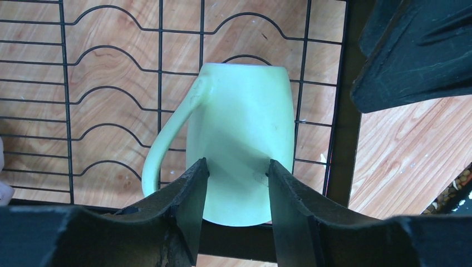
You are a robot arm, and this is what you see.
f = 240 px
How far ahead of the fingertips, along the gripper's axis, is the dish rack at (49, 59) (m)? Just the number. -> 0.130
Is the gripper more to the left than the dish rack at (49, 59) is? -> Nope.
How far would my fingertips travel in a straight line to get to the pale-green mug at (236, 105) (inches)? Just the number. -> 1.4
